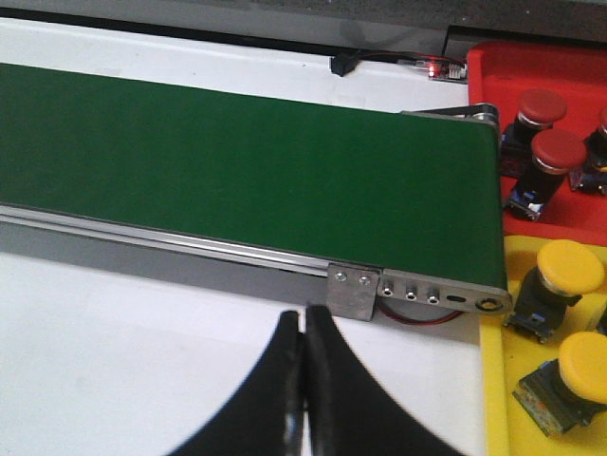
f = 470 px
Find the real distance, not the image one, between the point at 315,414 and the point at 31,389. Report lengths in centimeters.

About 31.3 centimeters.

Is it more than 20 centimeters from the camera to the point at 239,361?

Yes.

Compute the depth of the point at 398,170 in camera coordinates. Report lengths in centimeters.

About 34.4 centimeters.

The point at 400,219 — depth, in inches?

About 12.5 inches.

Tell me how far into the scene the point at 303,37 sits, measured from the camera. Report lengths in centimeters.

About 55.0 centimeters.

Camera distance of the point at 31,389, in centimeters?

About 32.2 centimeters.

